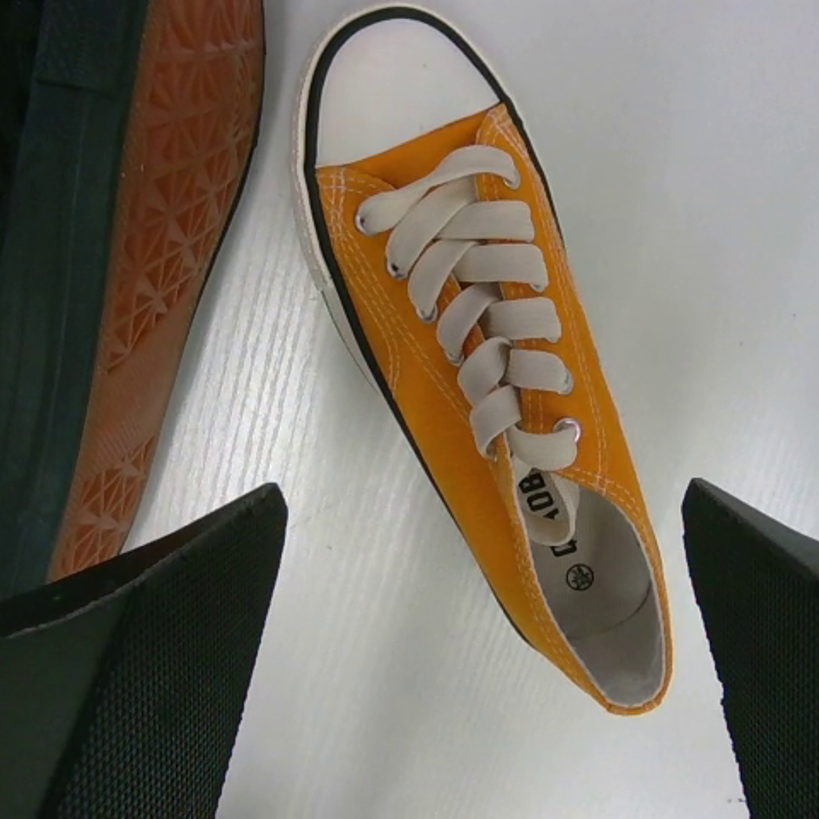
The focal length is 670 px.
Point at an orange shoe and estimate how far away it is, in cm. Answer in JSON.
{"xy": [493, 410], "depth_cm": 20.0}
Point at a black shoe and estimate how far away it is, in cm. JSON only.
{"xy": [50, 290], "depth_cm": 16.6}
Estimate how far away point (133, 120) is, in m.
0.157
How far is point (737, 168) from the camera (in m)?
0.268
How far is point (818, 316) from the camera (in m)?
0.285
